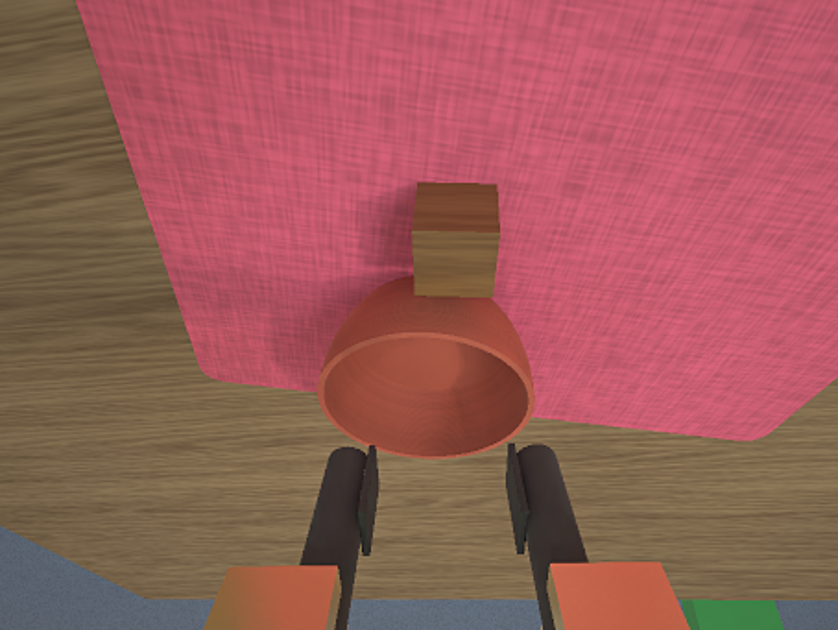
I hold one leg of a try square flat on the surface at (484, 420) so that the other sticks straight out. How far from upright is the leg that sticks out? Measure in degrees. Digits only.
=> 82
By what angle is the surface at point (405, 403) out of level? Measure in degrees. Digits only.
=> 73
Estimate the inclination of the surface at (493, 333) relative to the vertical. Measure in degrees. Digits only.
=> 5
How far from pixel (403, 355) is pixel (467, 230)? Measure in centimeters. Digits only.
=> 10
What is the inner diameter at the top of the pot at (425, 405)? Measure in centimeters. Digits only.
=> 9
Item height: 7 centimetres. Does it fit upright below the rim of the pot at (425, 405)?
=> No
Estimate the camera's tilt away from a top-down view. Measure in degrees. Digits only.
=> 45
